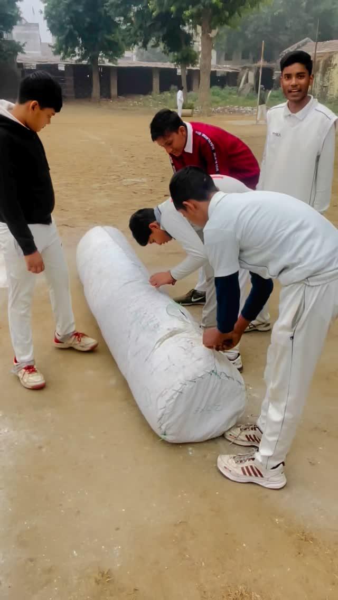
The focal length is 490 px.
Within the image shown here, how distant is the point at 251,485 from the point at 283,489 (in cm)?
15

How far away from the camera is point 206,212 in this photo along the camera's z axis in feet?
6.77

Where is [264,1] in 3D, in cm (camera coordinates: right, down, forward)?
(445, -1393, 2295)

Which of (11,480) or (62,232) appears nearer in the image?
(11,480)

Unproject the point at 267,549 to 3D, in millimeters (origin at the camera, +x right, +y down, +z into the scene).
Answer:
(420, 1063, 2096)

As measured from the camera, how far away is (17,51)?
28.8 m

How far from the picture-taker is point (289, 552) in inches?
82.0

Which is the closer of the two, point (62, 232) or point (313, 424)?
point (313, 424)

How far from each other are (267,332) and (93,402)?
1.55m

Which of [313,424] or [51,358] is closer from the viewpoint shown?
[313,424]

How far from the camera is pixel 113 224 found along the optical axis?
6.40m

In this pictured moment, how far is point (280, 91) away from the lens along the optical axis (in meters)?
32.5

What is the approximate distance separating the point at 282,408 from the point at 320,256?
69cm

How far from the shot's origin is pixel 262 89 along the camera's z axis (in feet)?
104

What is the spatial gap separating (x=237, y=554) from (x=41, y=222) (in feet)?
6.70

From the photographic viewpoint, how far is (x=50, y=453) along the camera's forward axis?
2611mm

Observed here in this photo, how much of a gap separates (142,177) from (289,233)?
304 inches

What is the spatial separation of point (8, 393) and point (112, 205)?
4.66m

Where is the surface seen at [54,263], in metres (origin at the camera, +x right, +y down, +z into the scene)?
(-0.74, -0.23, 3.17)

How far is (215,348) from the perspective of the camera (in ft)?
8.22

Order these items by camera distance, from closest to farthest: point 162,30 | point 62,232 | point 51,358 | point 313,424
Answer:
point 313,424 → point 51,358 → point 62,232 → point 162,30

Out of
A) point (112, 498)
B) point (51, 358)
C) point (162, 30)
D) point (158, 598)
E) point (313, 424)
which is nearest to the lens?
point (158, 598)

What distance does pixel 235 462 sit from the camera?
248cm
